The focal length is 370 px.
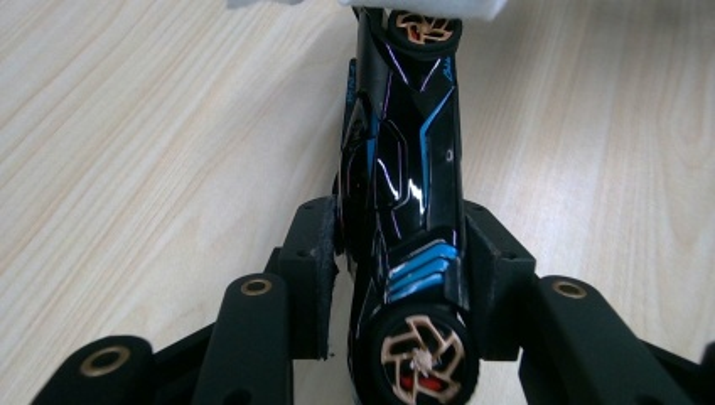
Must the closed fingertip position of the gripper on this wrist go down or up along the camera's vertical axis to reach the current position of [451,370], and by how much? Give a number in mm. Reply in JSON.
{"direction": "down", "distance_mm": 25}

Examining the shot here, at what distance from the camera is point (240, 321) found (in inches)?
2.38

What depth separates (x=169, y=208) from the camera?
157 mm

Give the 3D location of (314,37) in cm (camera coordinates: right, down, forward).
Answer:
(-2.3, -8.7, 19.3)

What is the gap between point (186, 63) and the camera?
0.617 ft

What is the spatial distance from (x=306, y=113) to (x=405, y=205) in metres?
0.11

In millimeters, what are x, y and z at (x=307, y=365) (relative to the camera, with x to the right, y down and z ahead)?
(-17, 57, 127)

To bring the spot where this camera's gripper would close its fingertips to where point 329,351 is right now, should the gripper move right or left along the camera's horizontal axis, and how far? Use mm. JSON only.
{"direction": "left", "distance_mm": 19}

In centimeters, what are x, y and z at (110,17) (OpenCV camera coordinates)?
(-13.8, -10.3, 20.2)

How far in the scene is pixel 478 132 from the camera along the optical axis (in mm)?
169

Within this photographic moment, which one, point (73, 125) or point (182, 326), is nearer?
point (182, 326)

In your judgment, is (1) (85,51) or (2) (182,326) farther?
(1) (85,51)

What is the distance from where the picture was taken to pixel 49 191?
16.1 centimetres

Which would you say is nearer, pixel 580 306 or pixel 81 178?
pixel 580 306

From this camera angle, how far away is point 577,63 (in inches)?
7.23

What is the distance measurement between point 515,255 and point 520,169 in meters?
0.10

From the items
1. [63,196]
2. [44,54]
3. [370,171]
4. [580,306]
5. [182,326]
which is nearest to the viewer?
[580,306]

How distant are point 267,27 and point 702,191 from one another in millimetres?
219

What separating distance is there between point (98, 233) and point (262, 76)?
10.3 cm

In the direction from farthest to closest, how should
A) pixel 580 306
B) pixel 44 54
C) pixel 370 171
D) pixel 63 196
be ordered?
1. pixel 44 54
2. pixel 63 196
3. pixel 370 171
4. pixel 580 306

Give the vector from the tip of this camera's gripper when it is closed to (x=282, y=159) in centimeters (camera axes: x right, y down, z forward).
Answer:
(-4.3, -2.7, 5.2)

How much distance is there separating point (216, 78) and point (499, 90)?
0.14 m

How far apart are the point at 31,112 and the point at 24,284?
88 mm

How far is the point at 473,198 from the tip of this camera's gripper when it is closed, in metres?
0.06

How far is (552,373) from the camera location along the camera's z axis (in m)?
0.06

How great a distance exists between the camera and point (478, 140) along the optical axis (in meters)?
0.17

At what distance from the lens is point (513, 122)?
0.559 ft
